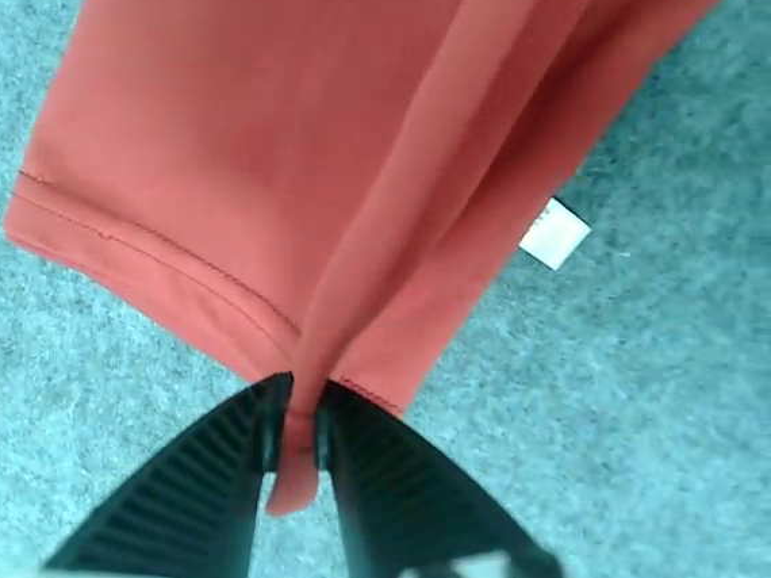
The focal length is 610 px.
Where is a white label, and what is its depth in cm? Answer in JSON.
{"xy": [556, 234], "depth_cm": 16.2}
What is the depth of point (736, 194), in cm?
15.1
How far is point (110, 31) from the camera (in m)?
0.156
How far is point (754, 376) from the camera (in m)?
0.163
